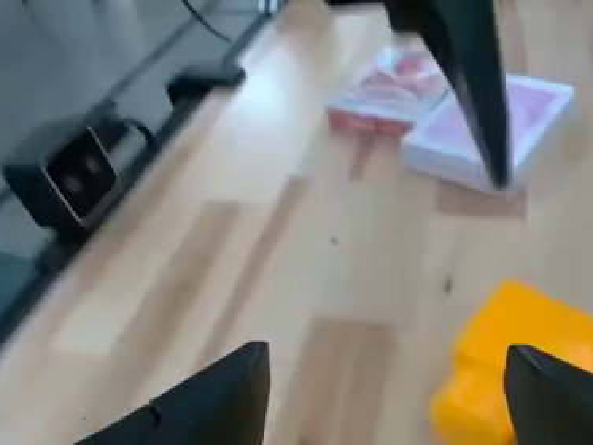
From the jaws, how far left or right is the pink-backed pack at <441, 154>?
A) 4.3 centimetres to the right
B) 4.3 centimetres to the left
A) 4.3 centimetres to the right
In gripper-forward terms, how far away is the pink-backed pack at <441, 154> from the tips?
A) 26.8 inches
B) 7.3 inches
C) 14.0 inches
B) 7.3 inches
